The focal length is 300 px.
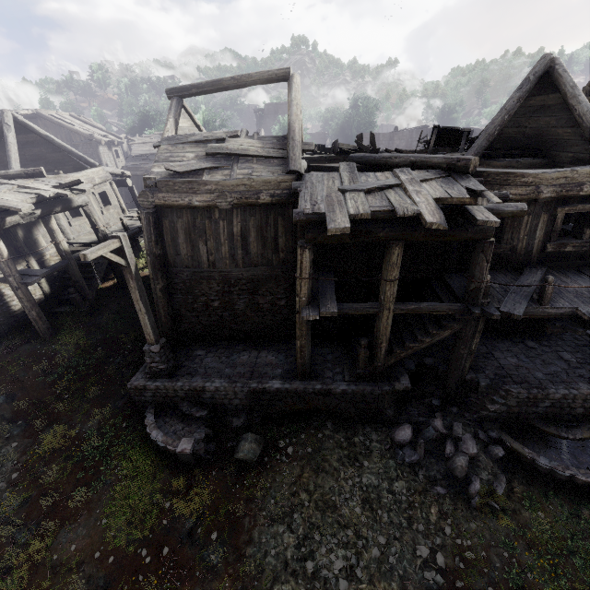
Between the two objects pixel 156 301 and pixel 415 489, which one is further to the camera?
pixel 156 301

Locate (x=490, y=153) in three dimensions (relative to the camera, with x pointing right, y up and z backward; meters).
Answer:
(7.22, 5.22, -10.88)

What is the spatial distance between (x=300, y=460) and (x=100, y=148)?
37086mm

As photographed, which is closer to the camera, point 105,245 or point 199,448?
point 105,245

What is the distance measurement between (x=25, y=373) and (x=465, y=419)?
1499cm

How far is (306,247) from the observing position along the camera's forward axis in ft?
24.4

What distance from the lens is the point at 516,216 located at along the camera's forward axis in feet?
22.4

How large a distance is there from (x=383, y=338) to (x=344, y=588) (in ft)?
18.8

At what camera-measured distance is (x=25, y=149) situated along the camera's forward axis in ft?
57.2

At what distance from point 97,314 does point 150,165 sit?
73.3 feet

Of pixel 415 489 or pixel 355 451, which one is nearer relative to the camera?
pixel 415 489

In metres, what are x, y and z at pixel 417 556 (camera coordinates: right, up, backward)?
(2.83, -6.05, -6.83)

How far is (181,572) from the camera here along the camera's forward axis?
6789mm

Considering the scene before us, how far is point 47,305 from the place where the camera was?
13.9m

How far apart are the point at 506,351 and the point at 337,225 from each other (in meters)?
8.05

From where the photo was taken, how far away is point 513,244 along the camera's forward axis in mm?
9484

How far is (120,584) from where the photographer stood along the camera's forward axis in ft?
21.9

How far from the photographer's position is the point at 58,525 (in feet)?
25.0

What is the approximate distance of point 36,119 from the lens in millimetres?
29922

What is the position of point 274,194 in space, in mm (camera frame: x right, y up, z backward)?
(-629, 3033, -8945)

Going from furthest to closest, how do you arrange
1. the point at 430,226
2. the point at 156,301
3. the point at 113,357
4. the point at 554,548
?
the point at 113,357, the point at 156,301, the point at 554,548, the point at 430,226

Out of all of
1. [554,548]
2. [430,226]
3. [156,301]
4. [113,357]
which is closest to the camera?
[430,226]

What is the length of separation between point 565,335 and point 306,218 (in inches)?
420
